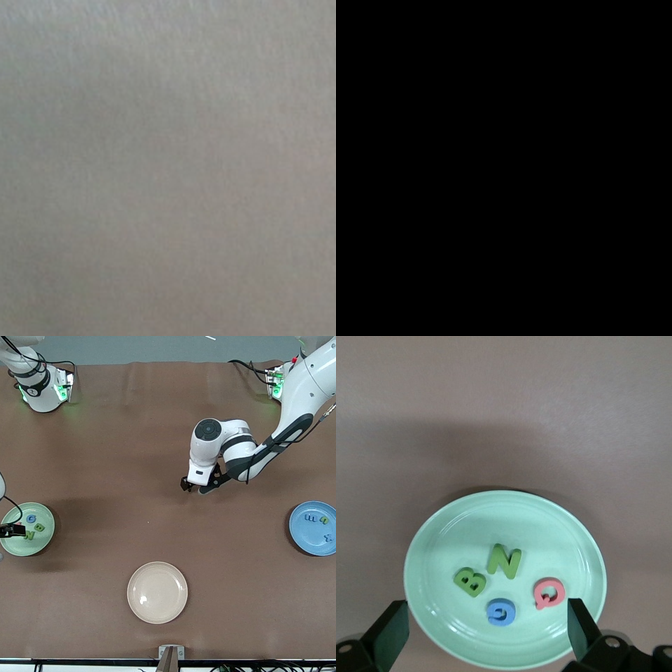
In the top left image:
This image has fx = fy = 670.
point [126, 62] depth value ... 14.9 cm
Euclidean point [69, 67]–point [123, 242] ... 3.8 cm
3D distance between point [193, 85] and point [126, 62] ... 1.5 cm
